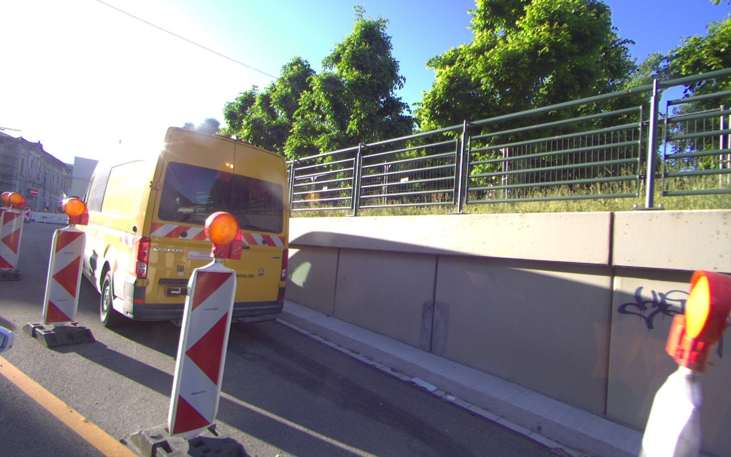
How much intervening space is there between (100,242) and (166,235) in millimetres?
2065

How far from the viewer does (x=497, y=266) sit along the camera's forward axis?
442 centimetres

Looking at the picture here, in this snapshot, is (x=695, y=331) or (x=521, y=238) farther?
(x=521, y=238)

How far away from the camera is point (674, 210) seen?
394 centimetres

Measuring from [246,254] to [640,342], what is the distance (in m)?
3.50

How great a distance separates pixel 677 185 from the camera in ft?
12.7

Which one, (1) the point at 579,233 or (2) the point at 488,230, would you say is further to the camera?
(2) the point at 488,230

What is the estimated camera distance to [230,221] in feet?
8.23

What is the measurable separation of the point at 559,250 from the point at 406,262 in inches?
82.3

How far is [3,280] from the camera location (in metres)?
8.13

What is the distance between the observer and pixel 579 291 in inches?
149

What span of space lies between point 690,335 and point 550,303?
1.13 m

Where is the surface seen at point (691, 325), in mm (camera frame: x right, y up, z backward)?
(2749, -710, -3178)

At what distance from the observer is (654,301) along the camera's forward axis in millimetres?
3376

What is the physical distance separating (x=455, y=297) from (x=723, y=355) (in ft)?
8.07

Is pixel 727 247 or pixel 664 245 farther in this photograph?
pixel 664 245

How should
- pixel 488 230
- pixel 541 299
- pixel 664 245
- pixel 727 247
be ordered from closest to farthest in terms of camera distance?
pixel 727 247, pixel 664 245, pixel 541 299, pixel 488 230

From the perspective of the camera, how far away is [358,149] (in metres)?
6.57

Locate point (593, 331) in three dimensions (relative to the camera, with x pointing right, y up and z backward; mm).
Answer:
(2213, -878, -3677)

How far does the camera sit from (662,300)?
3321mm

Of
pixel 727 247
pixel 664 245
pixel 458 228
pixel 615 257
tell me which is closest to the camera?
pixel 727 247

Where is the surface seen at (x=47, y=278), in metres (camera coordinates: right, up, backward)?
(-6.24, -0.76, -7.33)

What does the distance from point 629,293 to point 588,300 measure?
1.16 ft
